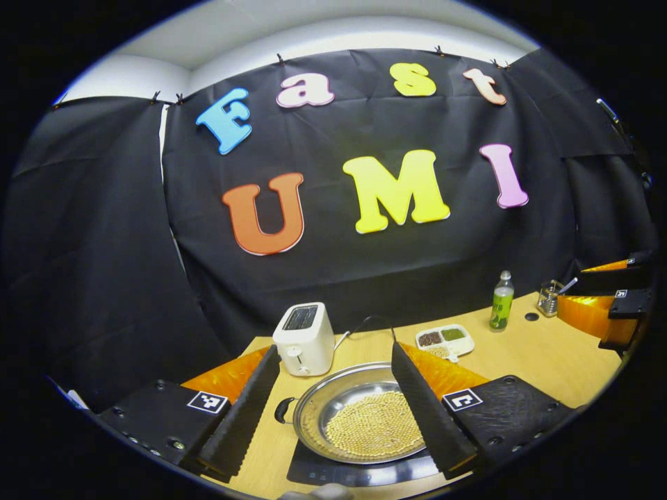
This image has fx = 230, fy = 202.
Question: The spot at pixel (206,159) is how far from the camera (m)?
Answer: 0.680 meters

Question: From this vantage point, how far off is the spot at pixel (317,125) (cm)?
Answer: 65.1 centimeters

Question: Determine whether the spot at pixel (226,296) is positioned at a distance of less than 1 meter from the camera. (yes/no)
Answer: yes

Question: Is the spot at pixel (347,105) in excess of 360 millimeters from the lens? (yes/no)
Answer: yes

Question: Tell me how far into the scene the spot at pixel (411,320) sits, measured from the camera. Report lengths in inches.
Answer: 29.3 inches

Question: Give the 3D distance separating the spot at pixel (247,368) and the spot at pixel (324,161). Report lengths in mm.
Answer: 699 millimeters

